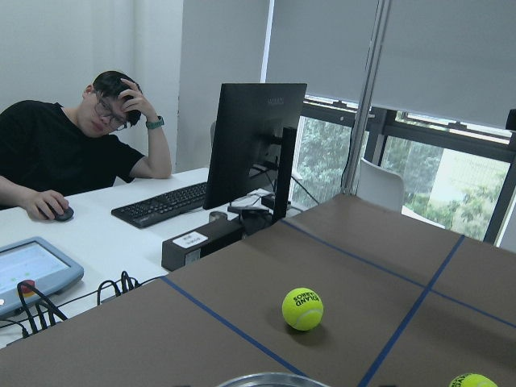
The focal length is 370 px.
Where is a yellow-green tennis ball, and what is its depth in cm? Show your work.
Pixel: (301, 308)
Edges: (302, 288), (302, 330)
Size in the image = 330 - 288 = 42 px
Physical size ≈ 7.4 cm
Depth = focal length × physical size / size in the image = 370 × 7.4 / 42 = 65.2 cm
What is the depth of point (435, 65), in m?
2.178
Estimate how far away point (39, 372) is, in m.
0.489
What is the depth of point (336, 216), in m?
1.332
